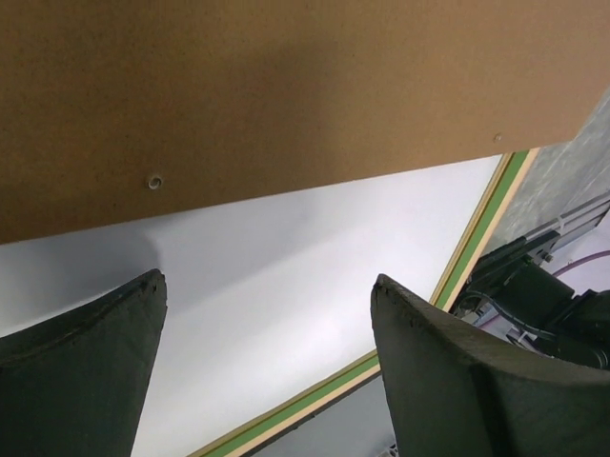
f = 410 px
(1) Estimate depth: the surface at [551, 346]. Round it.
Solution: 42 centimetres.
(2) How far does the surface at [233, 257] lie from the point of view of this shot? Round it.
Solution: 18 centimetres.
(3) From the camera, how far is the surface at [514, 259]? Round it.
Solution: 46 centimetres.
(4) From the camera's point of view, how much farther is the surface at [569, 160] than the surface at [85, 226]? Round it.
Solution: 29 centimetres.
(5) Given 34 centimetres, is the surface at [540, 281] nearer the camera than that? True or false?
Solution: False.
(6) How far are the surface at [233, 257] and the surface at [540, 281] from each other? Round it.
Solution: 39 centimetres.
